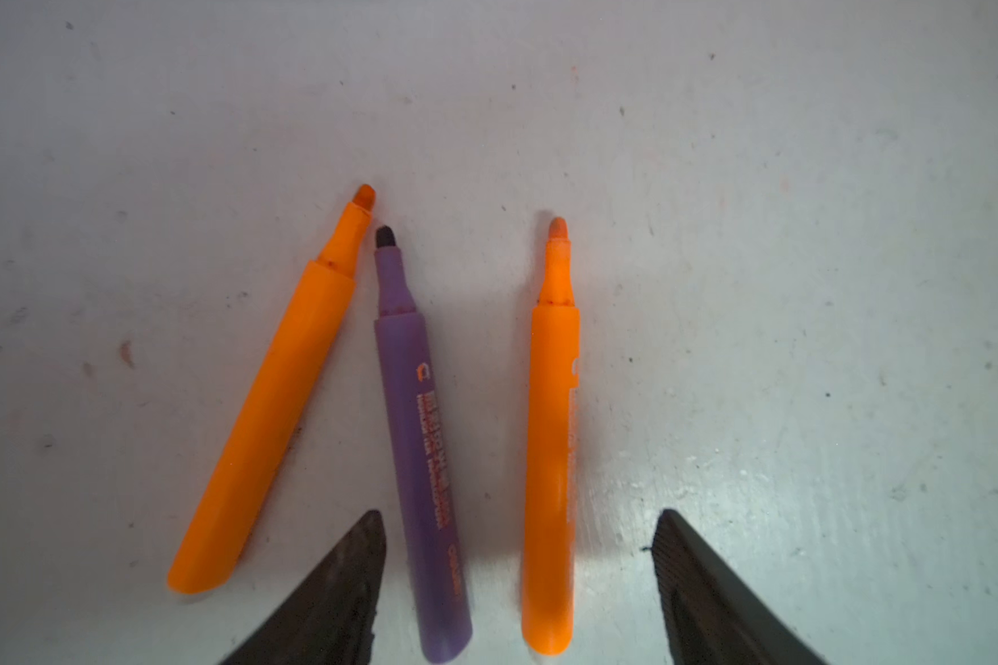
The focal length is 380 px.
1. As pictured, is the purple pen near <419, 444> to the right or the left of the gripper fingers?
Left.
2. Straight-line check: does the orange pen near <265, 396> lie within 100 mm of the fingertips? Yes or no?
Yes.
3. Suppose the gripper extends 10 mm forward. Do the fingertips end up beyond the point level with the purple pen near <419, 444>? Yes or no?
No.
